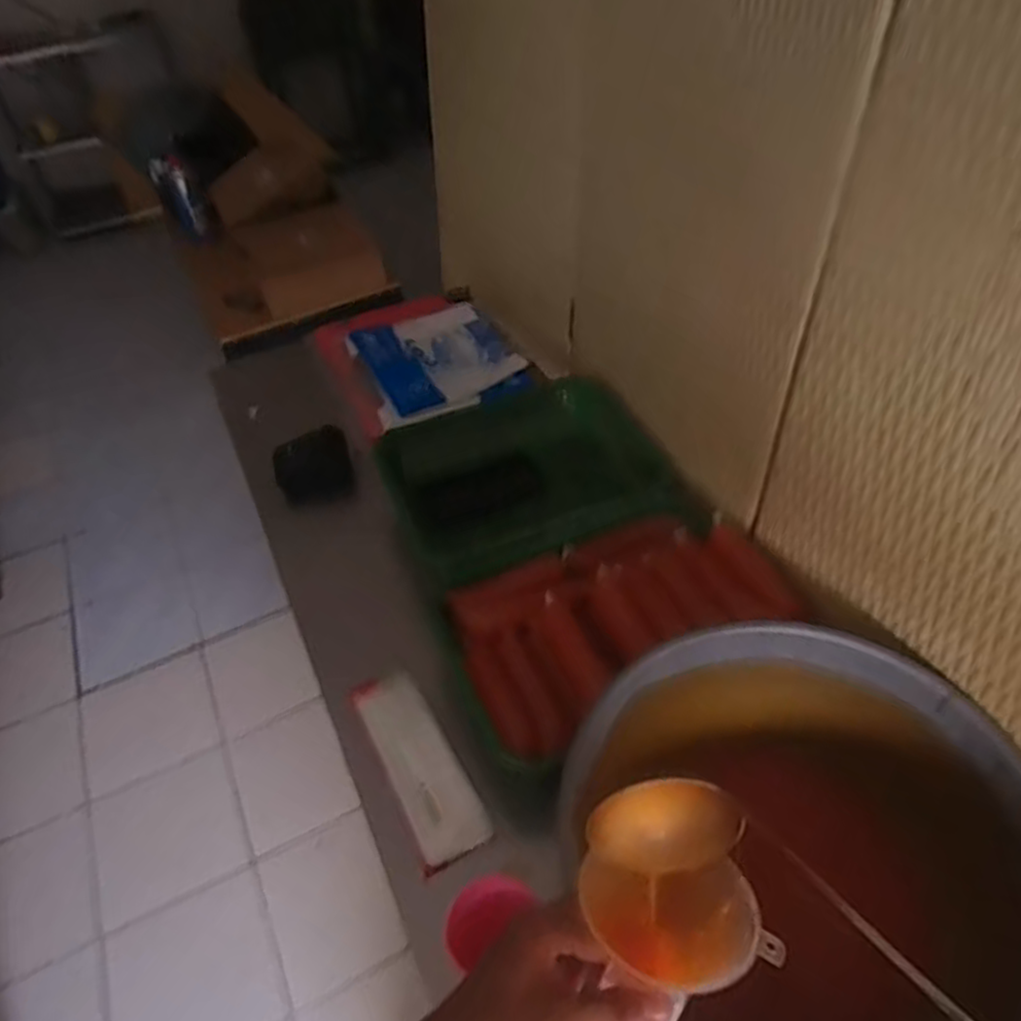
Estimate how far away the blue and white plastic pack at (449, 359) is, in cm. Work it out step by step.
Edge pixels: (379, 410), (530, 364)
Physical span ≈ 26.8 cm
Apparent span = √((530 − 379)² + (410 − 364)²) = 158 px
Focal length ≈ 760 px
Depth = focal length × physical span / apparent span = 760 × 26.8 / 158 = 128.9 cm
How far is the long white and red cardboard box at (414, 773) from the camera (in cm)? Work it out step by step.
Edge pixels: (384, 677), (463, 855)
Physical span ≈ 20.4 cm
Apparent span = √((463 − 384)² + (855 − 677)²) = 195 px
Depth = focal length × physical span / apparent span = 760 × 20.4 / 195 = 79.5 cm
